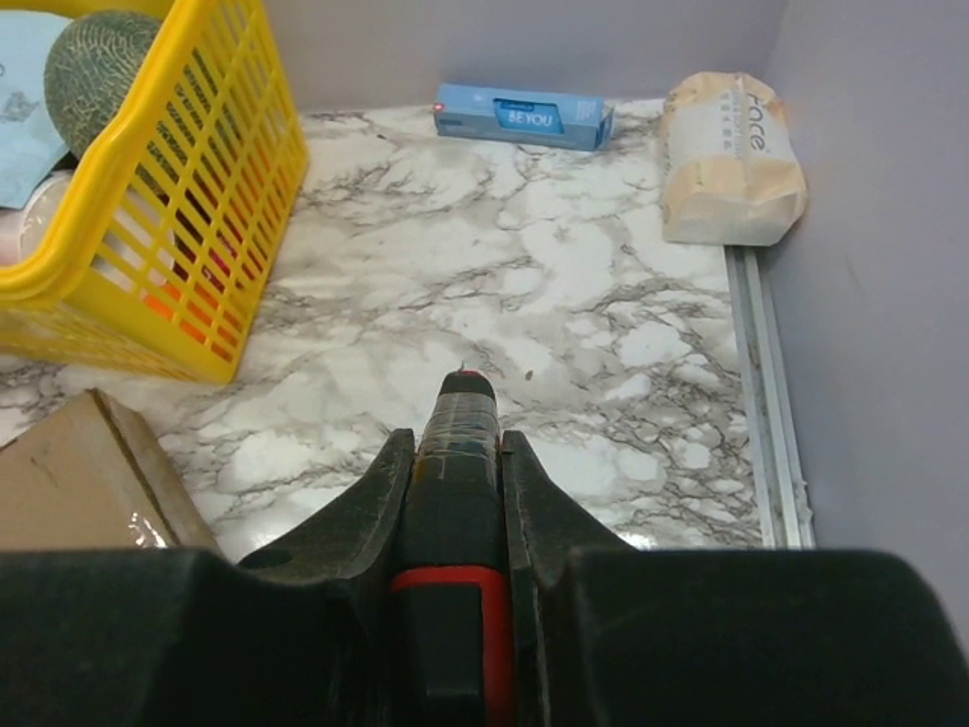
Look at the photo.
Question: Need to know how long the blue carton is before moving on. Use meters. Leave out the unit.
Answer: 0.171

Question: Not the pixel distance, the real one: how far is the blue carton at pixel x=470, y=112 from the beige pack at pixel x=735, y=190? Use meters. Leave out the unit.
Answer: 0.257

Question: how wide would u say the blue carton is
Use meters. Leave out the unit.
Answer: 0.048

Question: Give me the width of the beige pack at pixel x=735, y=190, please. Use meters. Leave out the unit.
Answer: 0.104

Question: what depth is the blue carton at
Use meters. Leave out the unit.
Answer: 0.569

